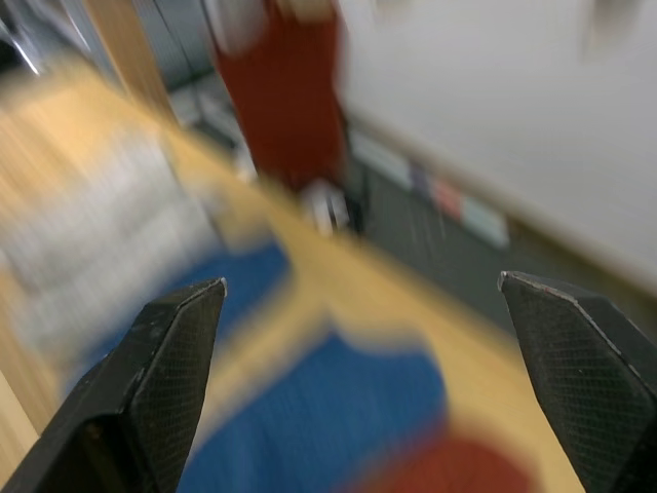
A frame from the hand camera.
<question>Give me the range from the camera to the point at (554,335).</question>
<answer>I'd estimate 0.080 m.</answer>
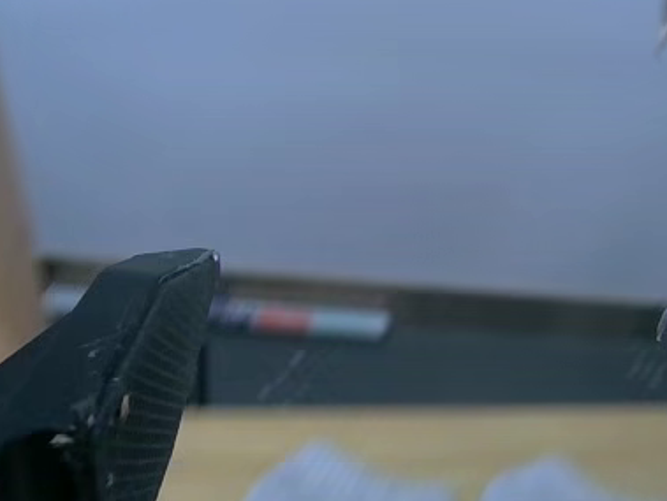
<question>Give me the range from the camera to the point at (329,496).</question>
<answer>I'd estimate 0.284 m.</answer>
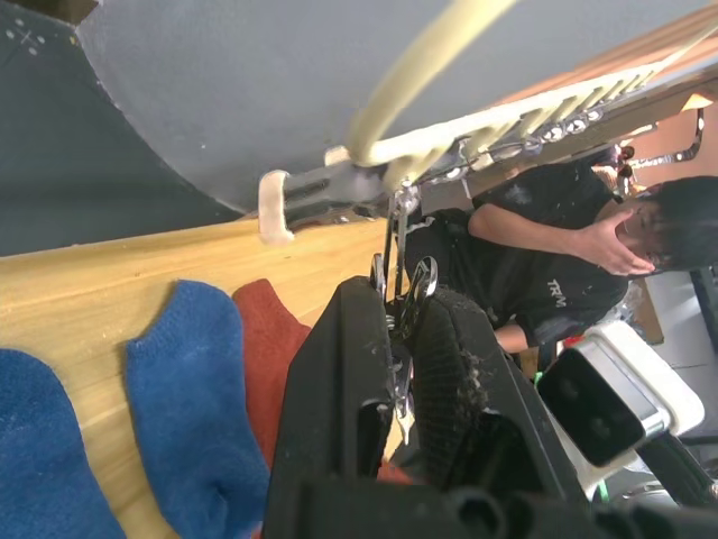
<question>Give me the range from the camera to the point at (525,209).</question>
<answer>I'd estimate 1.010 m.</answer>
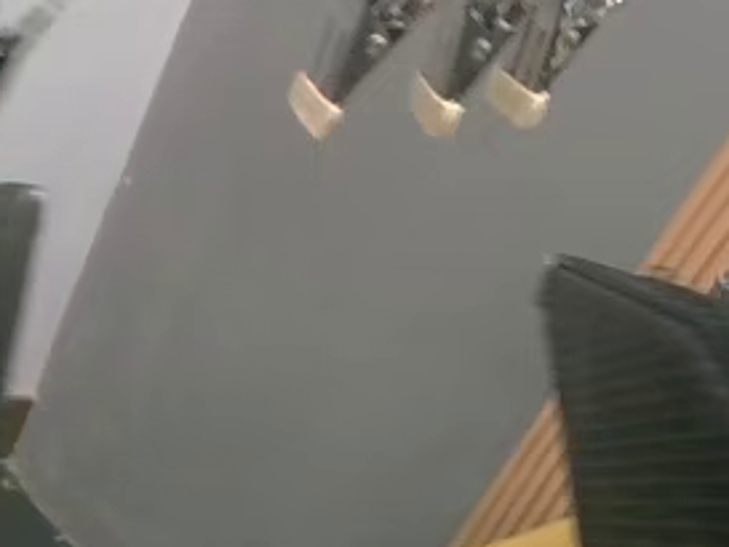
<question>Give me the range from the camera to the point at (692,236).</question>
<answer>I'd estimate 0.510 m.</answer>
